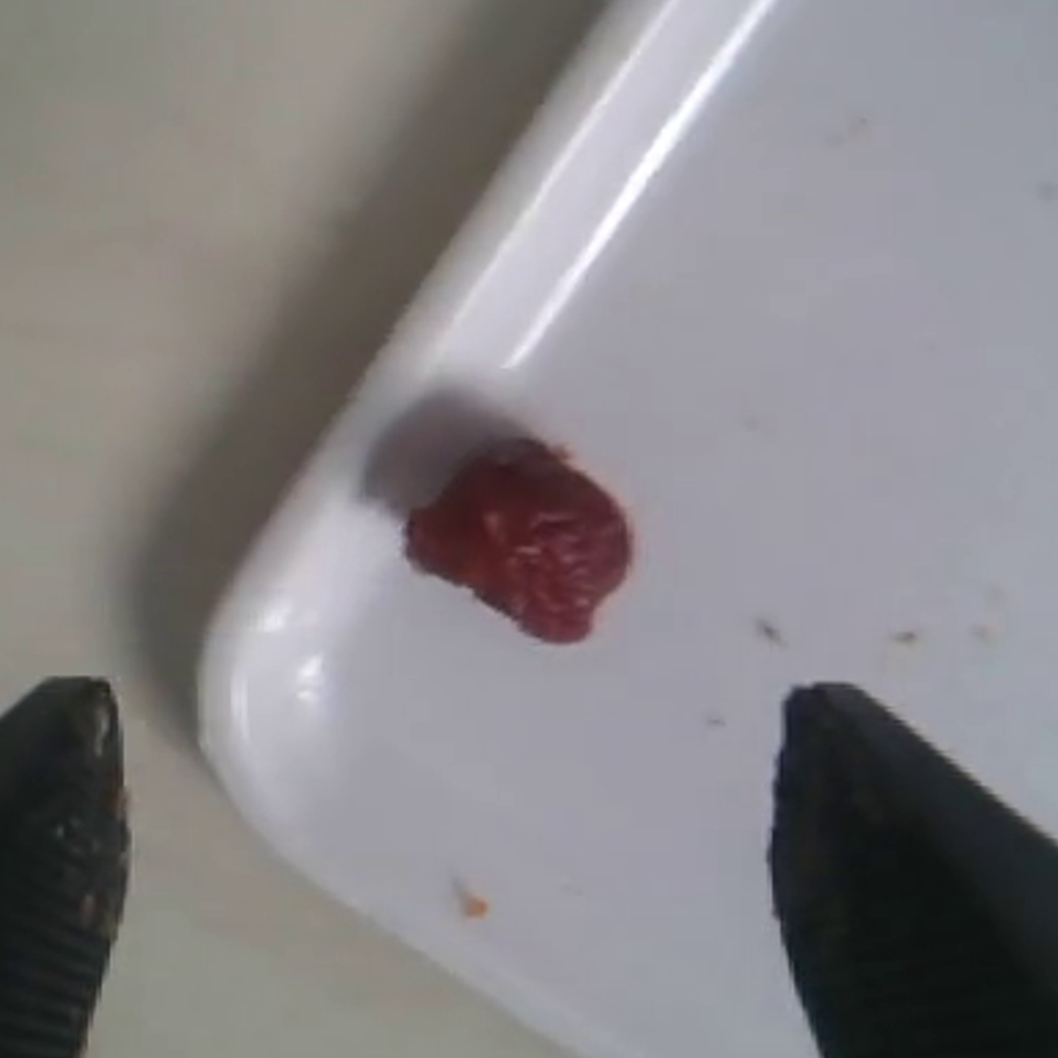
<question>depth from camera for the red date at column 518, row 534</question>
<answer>I'd say 17.3 centimeters.</answer>
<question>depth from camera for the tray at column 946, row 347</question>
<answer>I'd say 18.4 centimeters.</answer>
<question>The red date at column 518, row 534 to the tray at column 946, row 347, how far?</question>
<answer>Approximately 6.4 centimeters.</answer>
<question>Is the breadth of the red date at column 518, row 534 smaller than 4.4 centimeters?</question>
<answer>yes</answer>
